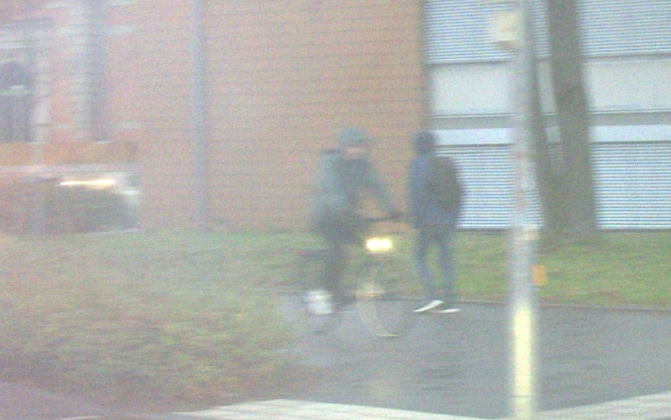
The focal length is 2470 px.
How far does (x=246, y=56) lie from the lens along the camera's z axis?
4411 centimetres

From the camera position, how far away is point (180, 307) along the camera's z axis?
17.5 metres

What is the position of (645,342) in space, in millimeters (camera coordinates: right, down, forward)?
(2516, 1069, 19995)

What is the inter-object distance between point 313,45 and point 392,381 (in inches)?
1004

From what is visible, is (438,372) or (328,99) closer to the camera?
(438,372)

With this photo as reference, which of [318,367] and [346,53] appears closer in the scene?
[318,367]

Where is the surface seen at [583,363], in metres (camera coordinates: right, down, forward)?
(1.86, 1.14, 18.45)

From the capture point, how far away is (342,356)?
18504 mm

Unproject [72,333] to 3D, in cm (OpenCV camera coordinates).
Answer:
(-193, 90, 1815)

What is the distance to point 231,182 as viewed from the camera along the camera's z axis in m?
44.4

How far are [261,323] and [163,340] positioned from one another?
3.38 feet

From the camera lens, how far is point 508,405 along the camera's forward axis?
16.4m

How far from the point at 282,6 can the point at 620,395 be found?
27040 mm

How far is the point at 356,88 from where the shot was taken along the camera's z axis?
42.8 metres

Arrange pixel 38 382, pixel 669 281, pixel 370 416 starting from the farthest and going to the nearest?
pixel 669 281 → pixel 38 382 → pixel 370 416

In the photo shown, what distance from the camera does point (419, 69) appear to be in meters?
41.8

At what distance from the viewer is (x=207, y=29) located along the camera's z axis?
4471 centimetres

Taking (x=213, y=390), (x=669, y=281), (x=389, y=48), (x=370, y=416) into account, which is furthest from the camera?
(x=389, y=48)

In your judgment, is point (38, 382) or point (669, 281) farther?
point (669, 281)

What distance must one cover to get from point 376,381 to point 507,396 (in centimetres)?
166

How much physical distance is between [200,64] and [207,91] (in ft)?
1.80

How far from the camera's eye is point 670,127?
39.1m

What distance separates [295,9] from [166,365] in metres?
26.6
